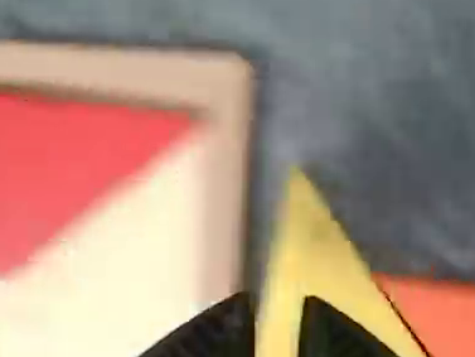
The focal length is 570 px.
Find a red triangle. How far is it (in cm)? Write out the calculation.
Pixel: (10, 167)
Edge pixels: (22, 264), (40, 98)
Apparent span = √((40 - 22)² + (264 - 98)²) = 167 px
Actual span ≈ 4.7 cm
Distance from the camera = focal length · actual span / apparent span = 570 · 4.7 / 167 = 16.0 cm
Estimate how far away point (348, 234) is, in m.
0.158
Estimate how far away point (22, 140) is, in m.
0.155
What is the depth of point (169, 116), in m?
0.151
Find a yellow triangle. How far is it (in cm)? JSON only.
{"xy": [316, 261], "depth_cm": 16.0}
